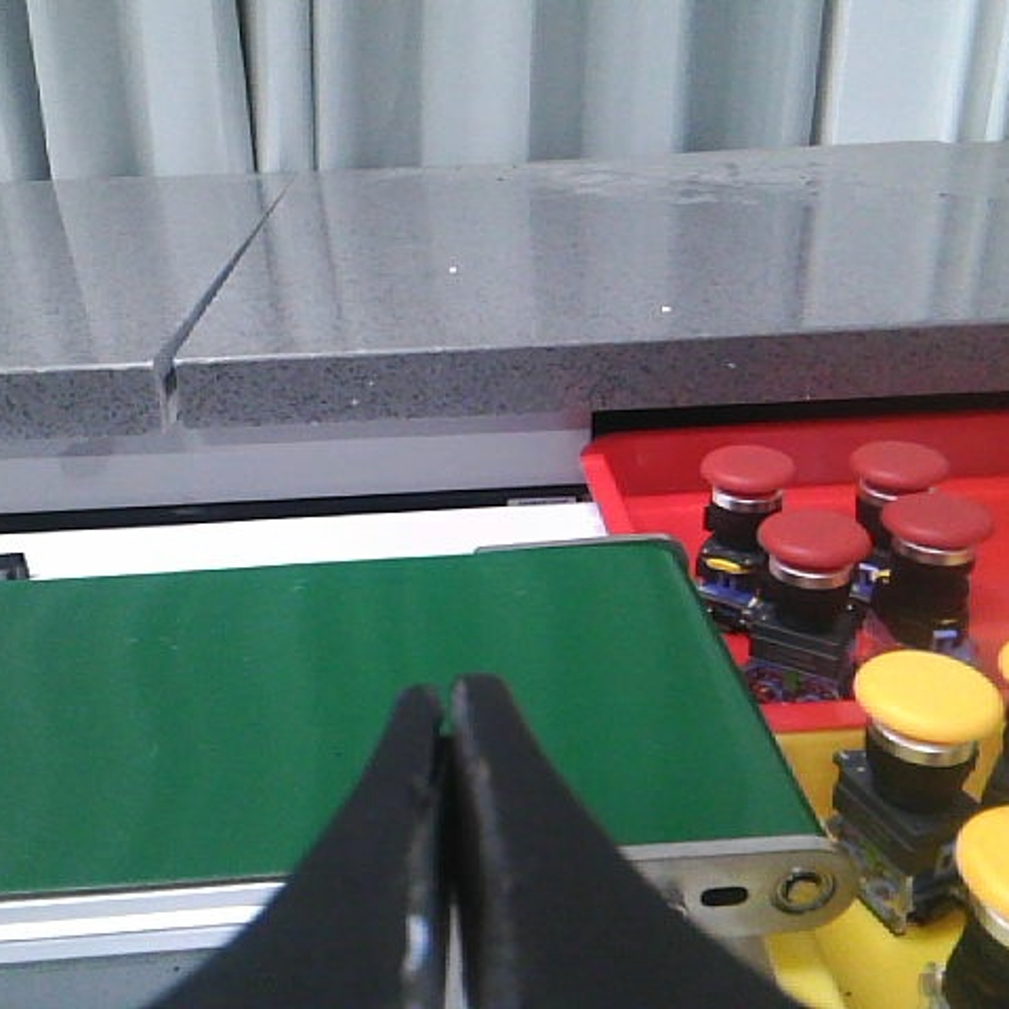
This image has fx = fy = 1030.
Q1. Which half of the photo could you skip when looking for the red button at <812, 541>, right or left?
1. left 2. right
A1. 1

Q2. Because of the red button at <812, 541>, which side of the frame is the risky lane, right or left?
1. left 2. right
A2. 2

